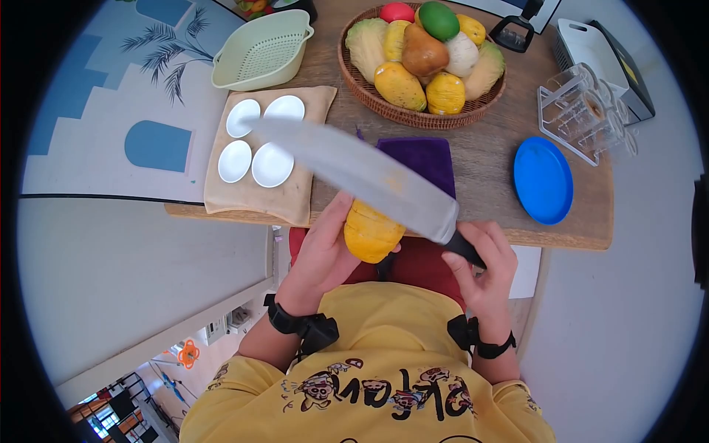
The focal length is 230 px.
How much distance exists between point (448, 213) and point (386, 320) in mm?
205

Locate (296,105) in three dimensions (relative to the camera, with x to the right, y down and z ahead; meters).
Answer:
(-0.124, -0.235, 0.360)

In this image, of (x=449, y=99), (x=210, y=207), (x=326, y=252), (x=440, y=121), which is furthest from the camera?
(x=210, y=207)

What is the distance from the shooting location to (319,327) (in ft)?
0.82

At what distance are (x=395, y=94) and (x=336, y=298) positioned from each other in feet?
1.17

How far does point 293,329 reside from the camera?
0.27 metres

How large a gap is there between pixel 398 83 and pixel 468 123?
0.536ft

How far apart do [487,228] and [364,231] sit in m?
0.13

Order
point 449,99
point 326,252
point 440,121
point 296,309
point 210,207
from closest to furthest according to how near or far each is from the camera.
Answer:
point 326,252, point 296,309, point 449,99, point 440,121, point 210,207

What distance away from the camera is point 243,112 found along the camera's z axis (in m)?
0.38

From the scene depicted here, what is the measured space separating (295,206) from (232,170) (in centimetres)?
15.7

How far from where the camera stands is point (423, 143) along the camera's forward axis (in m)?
0.36

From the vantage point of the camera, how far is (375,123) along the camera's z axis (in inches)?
15.24

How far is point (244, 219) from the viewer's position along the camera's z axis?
1.380ft

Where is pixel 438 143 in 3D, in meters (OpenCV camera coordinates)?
(0.130, -0.154, 0.357)

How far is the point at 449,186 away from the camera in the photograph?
1.227 feet

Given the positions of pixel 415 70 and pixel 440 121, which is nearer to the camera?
pixel 415 70

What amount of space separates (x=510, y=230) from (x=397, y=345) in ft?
0.99

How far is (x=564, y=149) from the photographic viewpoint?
0.34 metres

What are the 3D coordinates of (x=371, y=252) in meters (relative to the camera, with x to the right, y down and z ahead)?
(0.007, 0.018, 0.202)

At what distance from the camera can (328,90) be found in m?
0.37

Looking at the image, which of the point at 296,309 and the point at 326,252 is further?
the point at 296,309

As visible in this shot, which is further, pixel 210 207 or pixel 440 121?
pixel 210 207
